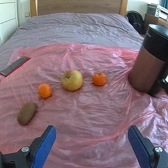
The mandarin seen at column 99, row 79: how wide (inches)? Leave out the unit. 1.9
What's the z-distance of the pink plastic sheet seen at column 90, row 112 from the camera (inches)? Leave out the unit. 11.2
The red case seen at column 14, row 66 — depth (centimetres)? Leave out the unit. 42.3
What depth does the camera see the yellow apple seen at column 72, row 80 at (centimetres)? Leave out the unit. 31.9
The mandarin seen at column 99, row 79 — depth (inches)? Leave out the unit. 13.9
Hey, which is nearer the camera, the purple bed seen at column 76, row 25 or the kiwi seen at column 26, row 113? kiwi
